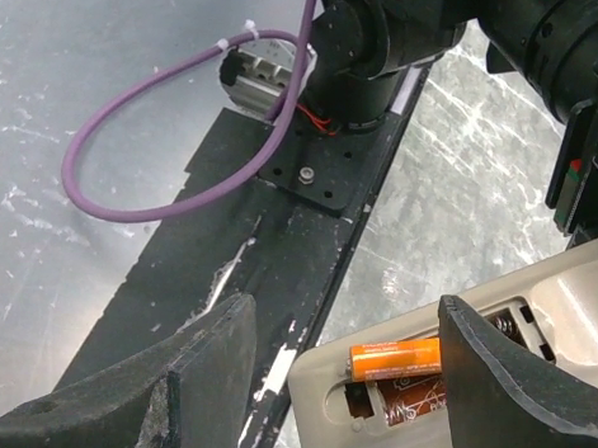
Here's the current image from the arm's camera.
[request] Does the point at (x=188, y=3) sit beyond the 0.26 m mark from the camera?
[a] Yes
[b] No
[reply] [a] Yes
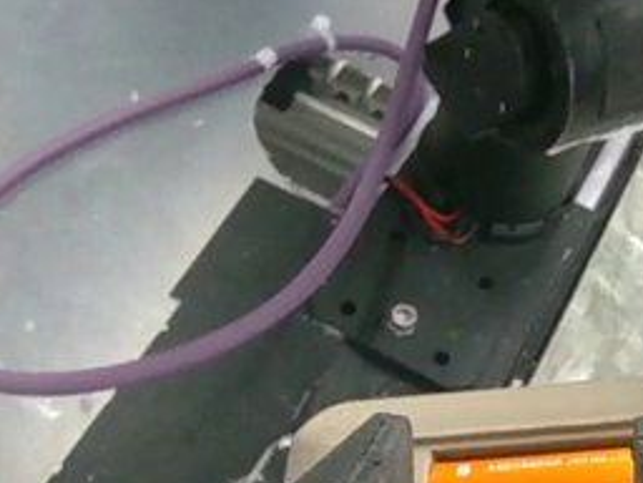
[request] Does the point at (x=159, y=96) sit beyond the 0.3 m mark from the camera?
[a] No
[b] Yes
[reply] [b] Yes
